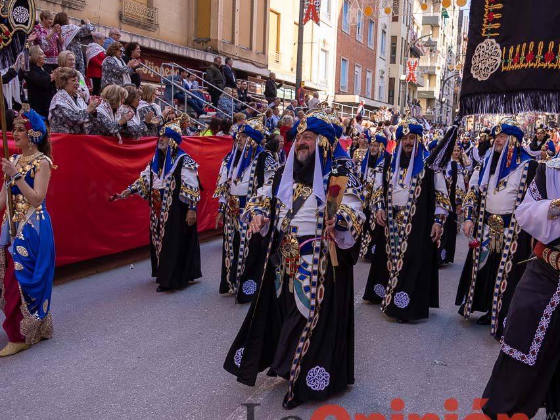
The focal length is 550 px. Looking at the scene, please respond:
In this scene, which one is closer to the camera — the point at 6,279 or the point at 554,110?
the point at 554,110

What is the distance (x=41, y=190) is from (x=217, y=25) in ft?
49.2

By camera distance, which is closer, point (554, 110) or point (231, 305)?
point (554, 110)

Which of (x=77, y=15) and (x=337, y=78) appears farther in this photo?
(x=337, y=78)

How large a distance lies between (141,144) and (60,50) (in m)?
2.46

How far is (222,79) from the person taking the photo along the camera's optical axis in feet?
51.3

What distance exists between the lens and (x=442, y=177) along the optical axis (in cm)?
610

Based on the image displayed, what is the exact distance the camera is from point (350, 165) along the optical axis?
4276 mm

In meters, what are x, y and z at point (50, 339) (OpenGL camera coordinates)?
(-2.09, -1.18, -5.16)

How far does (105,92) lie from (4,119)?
399 centimetres

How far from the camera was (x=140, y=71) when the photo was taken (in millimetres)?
11901

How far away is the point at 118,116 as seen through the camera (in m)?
8.34

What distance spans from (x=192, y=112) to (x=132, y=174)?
6.34 metres

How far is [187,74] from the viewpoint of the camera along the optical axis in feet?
50.3

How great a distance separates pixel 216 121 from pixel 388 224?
5.45 m

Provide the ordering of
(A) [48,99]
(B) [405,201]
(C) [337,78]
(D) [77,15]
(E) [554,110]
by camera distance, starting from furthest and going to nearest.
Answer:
(C) [337,78]
(D) [77,15]
(A) [48,99]
(B) [405,201]
(E) [554,110]

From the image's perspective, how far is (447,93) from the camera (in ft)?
207

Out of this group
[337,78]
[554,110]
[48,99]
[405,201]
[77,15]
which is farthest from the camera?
[337,78]

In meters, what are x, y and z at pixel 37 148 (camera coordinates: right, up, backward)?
(-2.09, 0.53, -4.87)

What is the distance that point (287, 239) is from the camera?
161 inches

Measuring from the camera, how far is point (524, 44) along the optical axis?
291cm

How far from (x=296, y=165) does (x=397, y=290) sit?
245cm

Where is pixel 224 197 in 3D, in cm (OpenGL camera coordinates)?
(-70, 16, -704)
